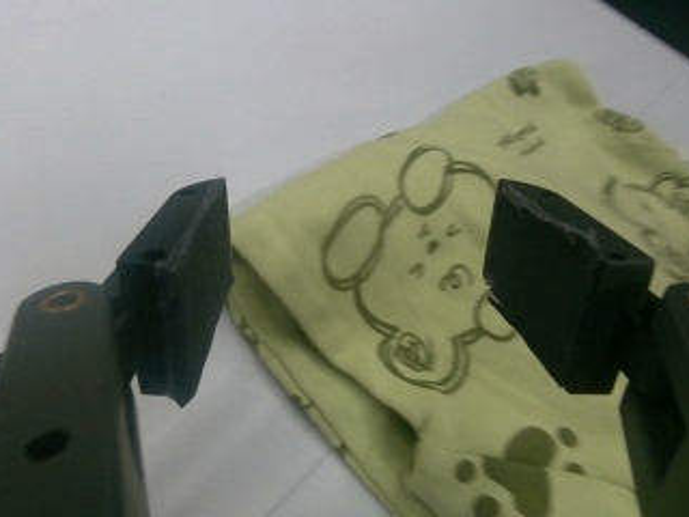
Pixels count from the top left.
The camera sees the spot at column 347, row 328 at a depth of 15.8 centimetres.
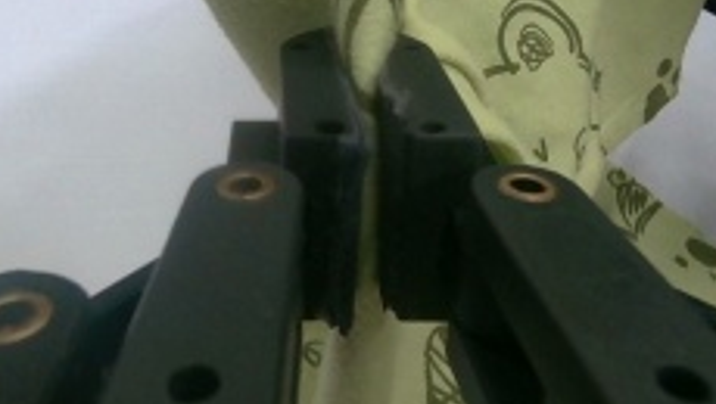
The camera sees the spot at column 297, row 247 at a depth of 7.3 centimetres.
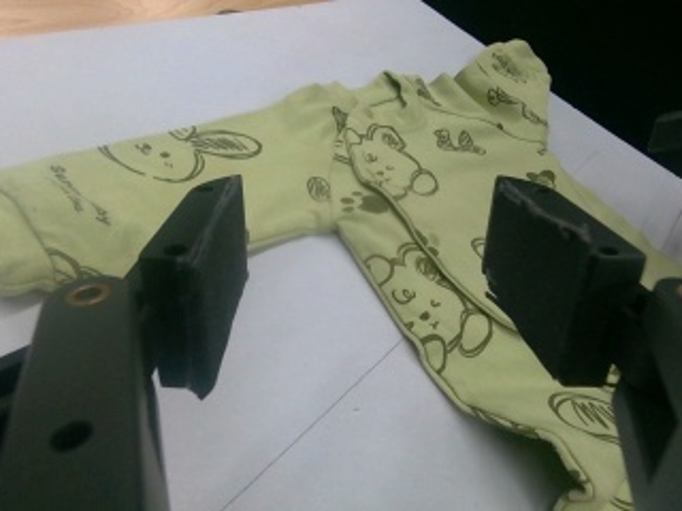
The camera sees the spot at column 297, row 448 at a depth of 18.6 centimetres.
